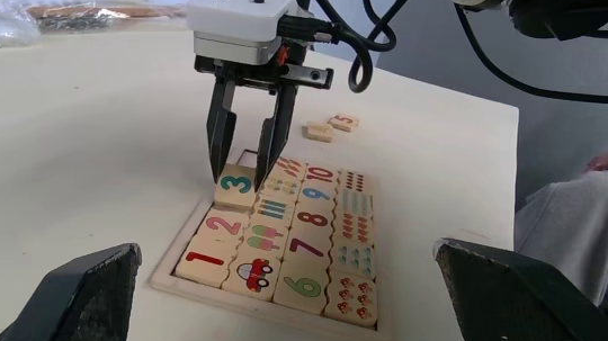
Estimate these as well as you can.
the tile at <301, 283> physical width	2.8 cm
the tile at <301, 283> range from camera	26.5 cm
